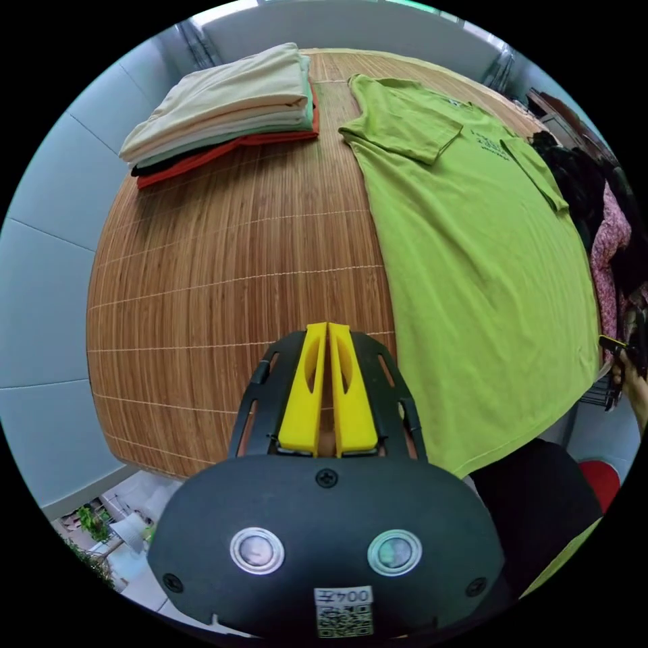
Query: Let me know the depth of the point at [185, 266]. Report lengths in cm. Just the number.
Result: 19.0
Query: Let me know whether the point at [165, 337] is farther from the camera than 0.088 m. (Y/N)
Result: Y
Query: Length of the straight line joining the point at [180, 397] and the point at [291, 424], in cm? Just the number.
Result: 20.0
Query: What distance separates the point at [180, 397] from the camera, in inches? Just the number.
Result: 7.0
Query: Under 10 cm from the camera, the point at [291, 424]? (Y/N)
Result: Y
